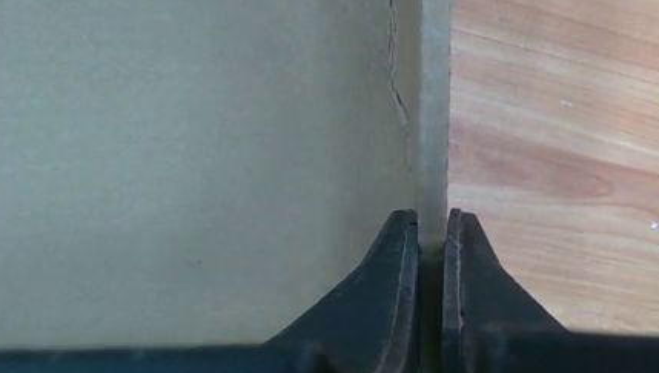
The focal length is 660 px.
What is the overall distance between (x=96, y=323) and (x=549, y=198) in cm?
12.5

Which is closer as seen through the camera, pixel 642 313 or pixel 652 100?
pixel 652 100

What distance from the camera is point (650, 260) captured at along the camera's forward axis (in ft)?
0.629

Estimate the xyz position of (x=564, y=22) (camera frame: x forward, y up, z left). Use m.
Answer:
(0.168, 0.044, -0.063)

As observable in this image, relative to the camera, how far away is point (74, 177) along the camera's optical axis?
0.167 meters

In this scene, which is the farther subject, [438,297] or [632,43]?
[632,43]

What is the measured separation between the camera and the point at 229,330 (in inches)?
7.18

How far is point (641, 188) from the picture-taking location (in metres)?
0.184

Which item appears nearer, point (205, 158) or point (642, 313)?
point (205, 158)

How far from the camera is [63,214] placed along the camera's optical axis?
170mm

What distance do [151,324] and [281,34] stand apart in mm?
82

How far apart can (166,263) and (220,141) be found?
34 mm

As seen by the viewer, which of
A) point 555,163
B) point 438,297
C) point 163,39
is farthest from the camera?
point 555,163

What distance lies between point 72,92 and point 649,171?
0.508 ft

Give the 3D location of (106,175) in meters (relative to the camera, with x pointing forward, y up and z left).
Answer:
(0.168, 0.003, 0.052)

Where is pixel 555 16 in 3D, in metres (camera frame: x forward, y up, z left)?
(0.167, 0.045, -0.060)

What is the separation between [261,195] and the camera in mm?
172

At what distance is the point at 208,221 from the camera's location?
173 millimetres

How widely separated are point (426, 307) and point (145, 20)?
98 millimetres

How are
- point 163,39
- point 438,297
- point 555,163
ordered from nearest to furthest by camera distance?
point 438,297 → point 163,39 → point 555,163

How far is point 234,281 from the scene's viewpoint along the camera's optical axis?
0.584 ft

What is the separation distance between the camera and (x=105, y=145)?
6.52 inches

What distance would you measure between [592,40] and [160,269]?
12.8cm
